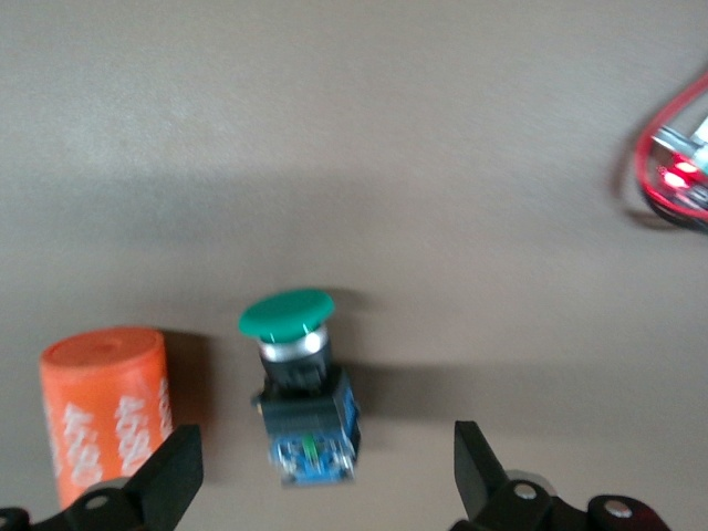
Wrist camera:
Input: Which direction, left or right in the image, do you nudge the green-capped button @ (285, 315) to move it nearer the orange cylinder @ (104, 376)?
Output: Left.
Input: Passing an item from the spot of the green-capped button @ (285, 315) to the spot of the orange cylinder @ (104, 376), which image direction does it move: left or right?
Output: Left.
